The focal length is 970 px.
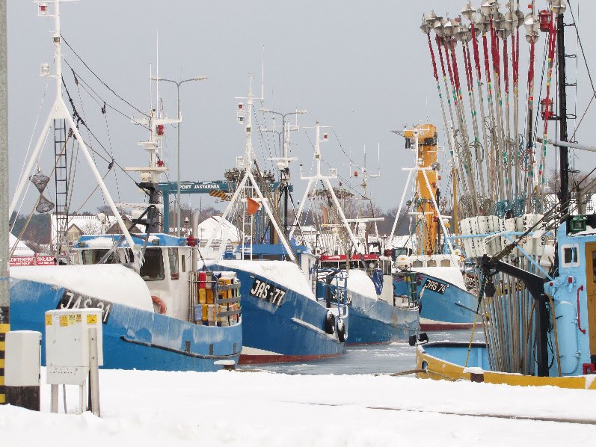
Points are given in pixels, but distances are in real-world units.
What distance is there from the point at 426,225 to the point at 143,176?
35.0 m

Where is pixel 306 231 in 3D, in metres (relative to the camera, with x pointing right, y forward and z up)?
(0.68, 73.31, -0.60)

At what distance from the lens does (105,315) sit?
728 inches

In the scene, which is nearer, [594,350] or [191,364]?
[594,350]

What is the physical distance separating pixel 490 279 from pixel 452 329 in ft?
126

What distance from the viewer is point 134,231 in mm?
28422

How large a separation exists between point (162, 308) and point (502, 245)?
9.05 meters

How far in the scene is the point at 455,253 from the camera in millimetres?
52193

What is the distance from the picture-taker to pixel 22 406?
427 inches

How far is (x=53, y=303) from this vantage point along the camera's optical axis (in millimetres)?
17849

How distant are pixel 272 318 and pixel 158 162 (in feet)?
20.6

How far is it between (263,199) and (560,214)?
57.4 ft

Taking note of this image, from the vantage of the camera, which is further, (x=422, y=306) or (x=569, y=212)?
(x=422, y=306)

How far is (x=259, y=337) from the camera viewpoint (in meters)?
28.8

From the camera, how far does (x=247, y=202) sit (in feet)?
105

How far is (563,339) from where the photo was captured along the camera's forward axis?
15.1m

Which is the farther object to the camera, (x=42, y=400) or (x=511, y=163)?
(x=511, y=163)

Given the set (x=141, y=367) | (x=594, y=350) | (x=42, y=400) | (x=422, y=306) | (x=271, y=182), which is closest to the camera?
(x=42, y=400)

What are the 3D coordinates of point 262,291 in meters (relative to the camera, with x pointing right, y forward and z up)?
(-1.03, 28.22, -2.00)

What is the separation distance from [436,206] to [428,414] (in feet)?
126

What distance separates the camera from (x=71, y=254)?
76.5 ft

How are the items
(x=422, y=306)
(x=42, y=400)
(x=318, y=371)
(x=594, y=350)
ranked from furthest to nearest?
(x=422, y=306)
(x=318, y=371)
(x=594, y=350)
(x=42, y=400)

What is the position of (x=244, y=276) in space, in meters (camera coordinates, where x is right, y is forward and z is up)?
(-1.55, 27.79, -1.54)
